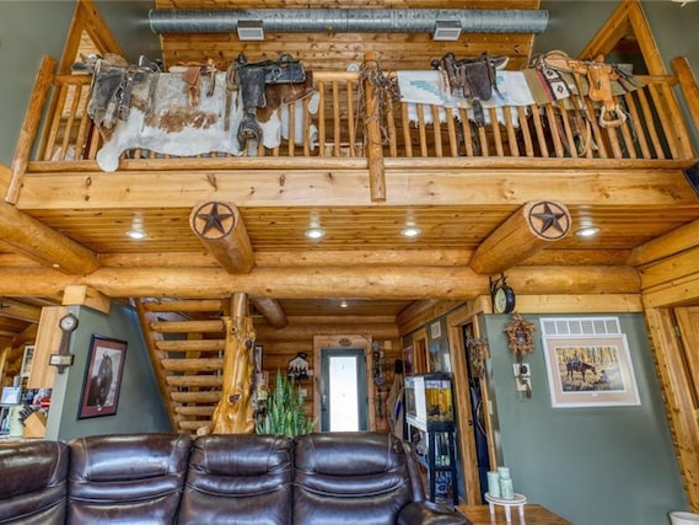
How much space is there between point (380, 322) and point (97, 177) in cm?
537

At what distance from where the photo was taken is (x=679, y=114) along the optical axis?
126 inches

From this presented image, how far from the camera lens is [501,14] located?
4528mm

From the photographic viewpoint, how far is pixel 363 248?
399 centimetres

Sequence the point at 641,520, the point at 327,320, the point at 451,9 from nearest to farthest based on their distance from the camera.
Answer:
1. the point at 641,520
2. the point at 451,9
3. the point at 327,320

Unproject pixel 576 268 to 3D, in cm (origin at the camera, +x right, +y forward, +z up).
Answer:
(236, 407, -6)

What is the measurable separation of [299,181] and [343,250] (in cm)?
118

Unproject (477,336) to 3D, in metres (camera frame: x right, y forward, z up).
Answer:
(1.33, 4.10, -0.77)

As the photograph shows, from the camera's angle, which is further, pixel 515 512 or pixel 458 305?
pixel 458 305

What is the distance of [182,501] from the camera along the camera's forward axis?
234cm

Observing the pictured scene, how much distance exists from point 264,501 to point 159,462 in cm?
68

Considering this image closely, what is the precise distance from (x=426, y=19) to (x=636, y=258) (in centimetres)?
344

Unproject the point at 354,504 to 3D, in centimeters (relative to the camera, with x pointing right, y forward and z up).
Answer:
(3, 234, -143)

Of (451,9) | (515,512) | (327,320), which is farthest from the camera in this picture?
(327,320)

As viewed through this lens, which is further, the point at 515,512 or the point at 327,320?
the point at 327,320

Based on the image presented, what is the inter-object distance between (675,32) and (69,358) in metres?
6.11

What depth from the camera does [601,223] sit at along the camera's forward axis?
133 inches

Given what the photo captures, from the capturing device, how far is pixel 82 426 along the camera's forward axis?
379 centimetres

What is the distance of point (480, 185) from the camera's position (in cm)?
296

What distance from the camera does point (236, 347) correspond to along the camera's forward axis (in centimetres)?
390

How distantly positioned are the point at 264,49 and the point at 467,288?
3.72 m

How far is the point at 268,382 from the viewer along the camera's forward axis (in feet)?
23.3
